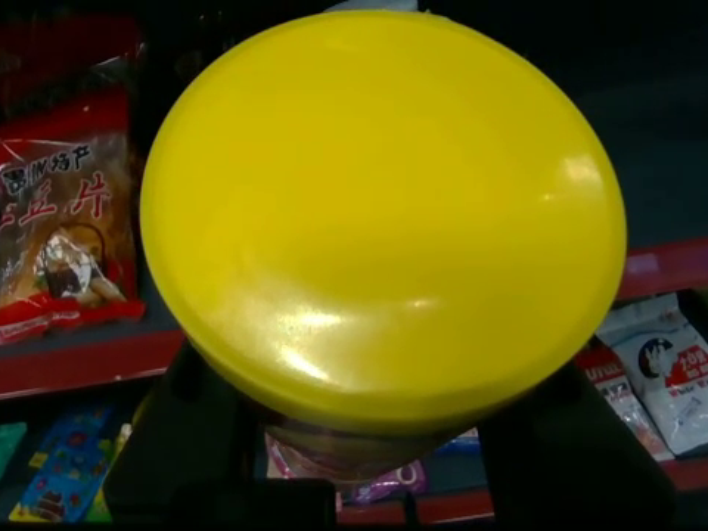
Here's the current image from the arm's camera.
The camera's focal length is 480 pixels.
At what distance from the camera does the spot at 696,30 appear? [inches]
About 24.0 in.

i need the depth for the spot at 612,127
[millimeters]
About 554 mm.

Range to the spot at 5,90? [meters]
About 0.552 m.

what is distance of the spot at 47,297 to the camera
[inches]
About 17.5 in.

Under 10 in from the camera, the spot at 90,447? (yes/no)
No.

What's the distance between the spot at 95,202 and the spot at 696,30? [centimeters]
About 72.2 cm.

